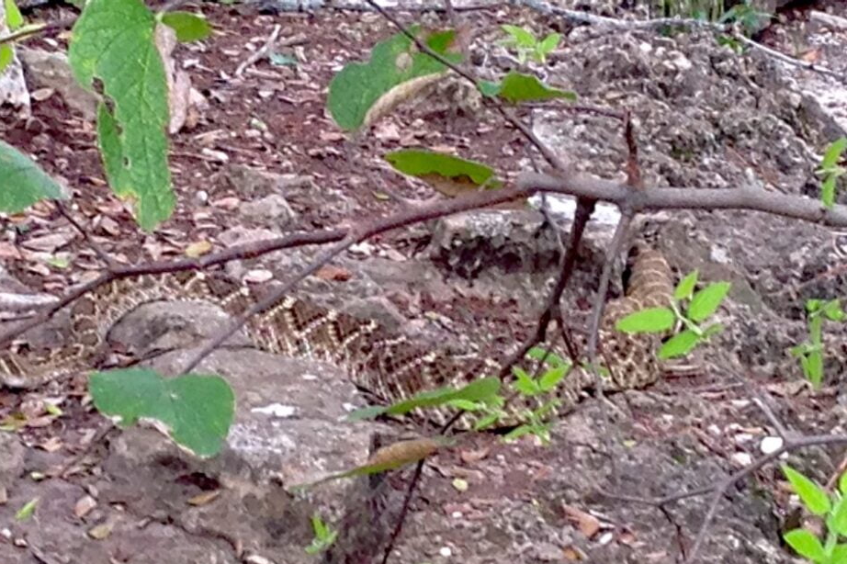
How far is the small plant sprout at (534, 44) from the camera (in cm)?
399.4
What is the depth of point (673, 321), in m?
1.945
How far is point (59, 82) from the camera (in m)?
6.660
